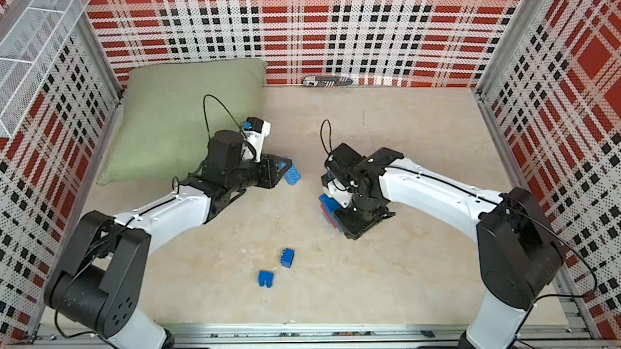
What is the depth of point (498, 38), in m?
1.134
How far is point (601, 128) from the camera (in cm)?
82.2
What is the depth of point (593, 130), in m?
0.847
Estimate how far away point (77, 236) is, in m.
0.477
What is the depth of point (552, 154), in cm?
96.8
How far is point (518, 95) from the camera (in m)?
1.112
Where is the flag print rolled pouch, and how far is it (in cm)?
(313, 80), 123.4 cm
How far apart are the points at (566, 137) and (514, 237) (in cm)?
60.5
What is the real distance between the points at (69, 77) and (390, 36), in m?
0.903
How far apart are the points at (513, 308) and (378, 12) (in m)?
0.807
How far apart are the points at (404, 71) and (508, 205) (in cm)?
79.5
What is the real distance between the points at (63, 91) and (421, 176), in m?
0.895
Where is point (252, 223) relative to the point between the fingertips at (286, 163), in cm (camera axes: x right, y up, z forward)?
-8.3, -15.3, 5.7
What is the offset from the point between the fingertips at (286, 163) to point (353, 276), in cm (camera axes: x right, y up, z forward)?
15.1, -25.1, -2.2
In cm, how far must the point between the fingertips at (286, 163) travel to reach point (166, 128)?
32.4
